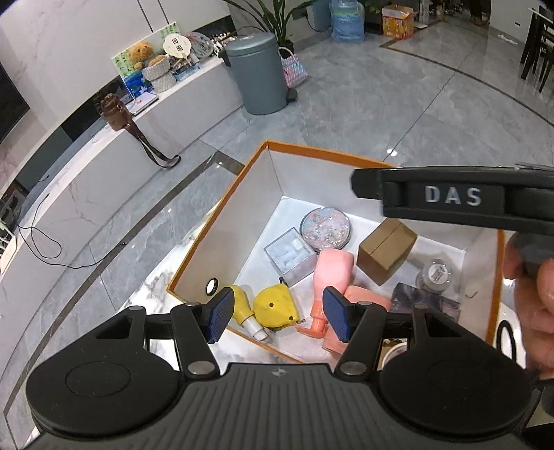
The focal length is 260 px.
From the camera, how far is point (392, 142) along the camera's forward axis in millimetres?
973

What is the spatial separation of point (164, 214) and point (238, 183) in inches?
33.43

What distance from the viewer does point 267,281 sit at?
1.087 ft

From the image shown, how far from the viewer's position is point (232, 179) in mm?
1030

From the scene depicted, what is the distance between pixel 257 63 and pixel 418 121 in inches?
31.27

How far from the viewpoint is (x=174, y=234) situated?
949 millimetres

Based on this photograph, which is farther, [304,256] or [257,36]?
[257,36]

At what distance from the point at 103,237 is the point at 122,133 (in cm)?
50.1

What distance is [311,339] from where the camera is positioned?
0.918ft

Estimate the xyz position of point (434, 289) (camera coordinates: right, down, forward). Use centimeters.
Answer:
(17.8, 6.5, 25.0)

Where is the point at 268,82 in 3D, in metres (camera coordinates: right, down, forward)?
(-0.047, -0.718, 1.089)

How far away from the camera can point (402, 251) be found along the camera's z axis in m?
0.251

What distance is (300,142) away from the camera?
1068mm

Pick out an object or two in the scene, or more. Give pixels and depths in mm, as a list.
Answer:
- small jar (435,275): 252 mm
- orange-rimmed box (222,204): 268 mm
- pink bottle (332,273): 271 mm

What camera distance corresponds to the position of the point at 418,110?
41.59 inches

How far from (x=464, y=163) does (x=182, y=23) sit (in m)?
1.545

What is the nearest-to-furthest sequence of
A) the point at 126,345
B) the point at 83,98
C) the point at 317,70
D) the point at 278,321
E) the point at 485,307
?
the point at 126,345, the point at 485,307, the point at 278,321, the point at 83,98, the point at 317,70

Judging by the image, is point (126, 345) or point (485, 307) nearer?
point (126, 345)
